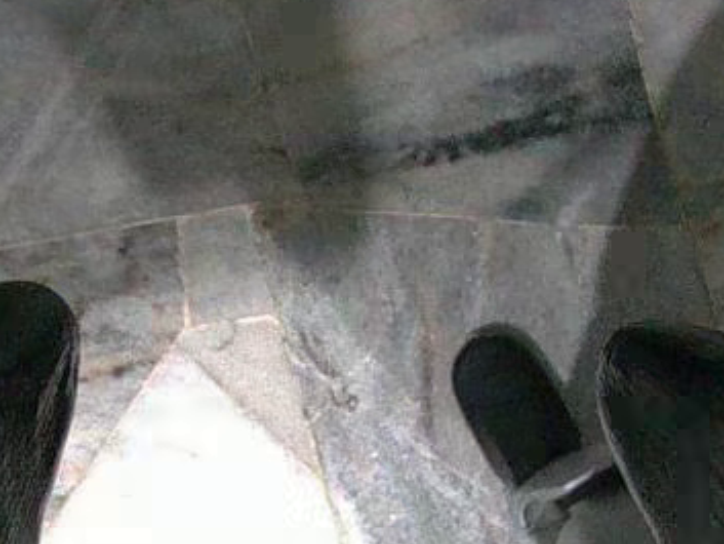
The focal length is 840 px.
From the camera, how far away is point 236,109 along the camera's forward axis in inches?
25.31

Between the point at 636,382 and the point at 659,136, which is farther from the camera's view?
the point at 659,136

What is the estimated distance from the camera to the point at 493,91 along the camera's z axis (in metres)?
0.626

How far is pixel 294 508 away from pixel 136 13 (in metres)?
0.410

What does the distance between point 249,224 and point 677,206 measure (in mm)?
315

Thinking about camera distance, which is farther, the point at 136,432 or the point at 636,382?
the point at 136,432

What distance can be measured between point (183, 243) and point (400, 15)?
0.240 meters

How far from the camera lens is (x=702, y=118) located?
0.616 metres

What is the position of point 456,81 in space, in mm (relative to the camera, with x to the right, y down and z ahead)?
(68, -141, 627)

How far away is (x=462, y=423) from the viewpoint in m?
0.632

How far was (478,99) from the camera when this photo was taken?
62.7 centimetres

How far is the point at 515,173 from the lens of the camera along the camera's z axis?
0.625 meters

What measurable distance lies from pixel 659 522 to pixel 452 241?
54.3cm

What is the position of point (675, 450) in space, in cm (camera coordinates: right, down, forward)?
(3.1, 1.8, 8.6)

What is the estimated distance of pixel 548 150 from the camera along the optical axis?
62.3 cm

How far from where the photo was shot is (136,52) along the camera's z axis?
0.650 m

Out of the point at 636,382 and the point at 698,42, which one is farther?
the point at 698,42

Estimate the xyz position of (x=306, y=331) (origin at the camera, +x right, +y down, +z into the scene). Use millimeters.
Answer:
(-45, 46, 643)

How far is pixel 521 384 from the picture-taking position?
1.990 feet

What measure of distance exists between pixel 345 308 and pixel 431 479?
0.145m

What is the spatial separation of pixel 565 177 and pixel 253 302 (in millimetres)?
251
